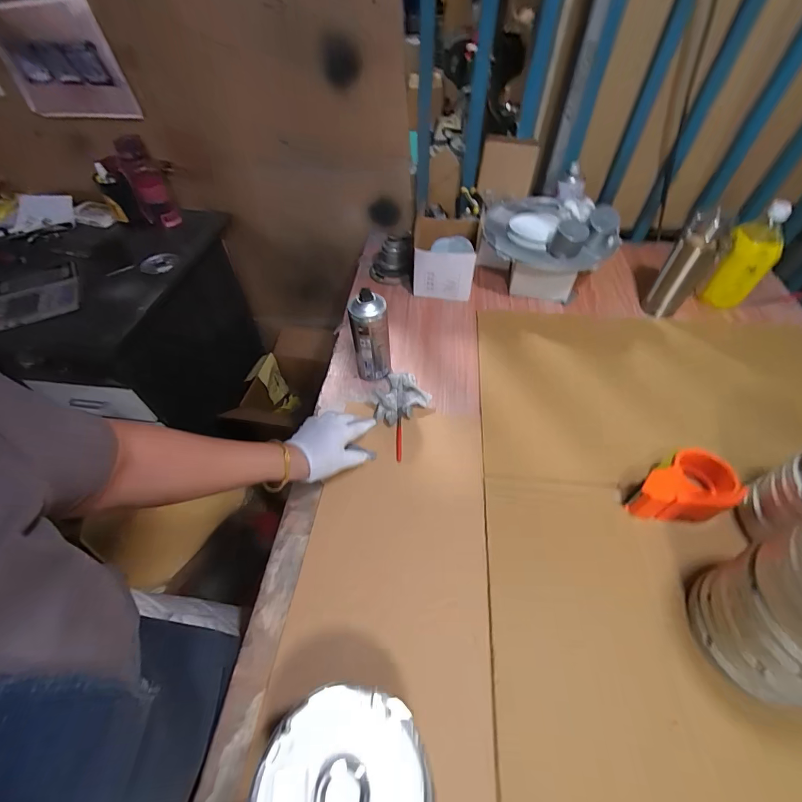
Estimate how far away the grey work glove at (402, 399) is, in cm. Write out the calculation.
Edges: (373, 402), (431, 401)
True size ≈ 10.1 cm
Size in the image = sqrt((431 - 373)^2 + (402 - 401)^2) = 58 px
Focal length ≈ 380 px
Depth = focal length * true size / size in the image = 380 * 10.1 / 58 = 66.2 cm
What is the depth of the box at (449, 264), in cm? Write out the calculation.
Edges: (446, 218), (446, 300)
True size ≈ 18.5 cm
Size in the image = 300 - 218 = 82 px
Depth = focal length * true size / size in the image = 380 * 18.5 / 82 = 85.7 cm
